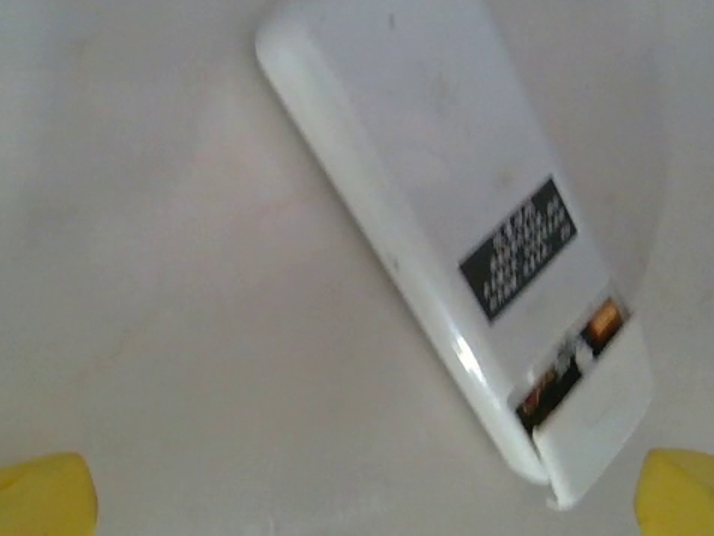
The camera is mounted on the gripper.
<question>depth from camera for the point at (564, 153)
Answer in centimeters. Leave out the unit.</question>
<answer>17.3</answer>
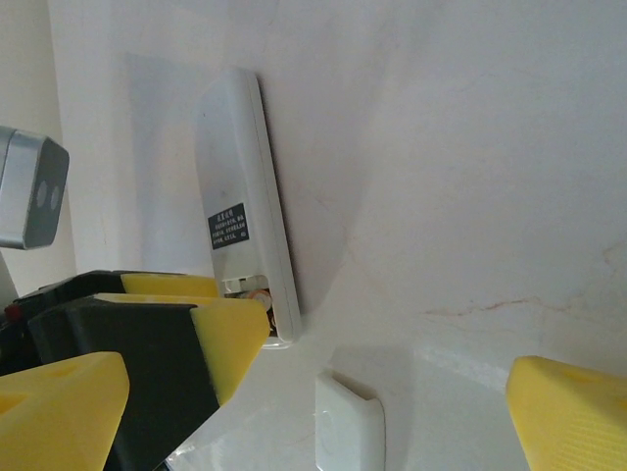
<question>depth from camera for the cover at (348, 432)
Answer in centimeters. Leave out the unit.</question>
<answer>15.6</answer>
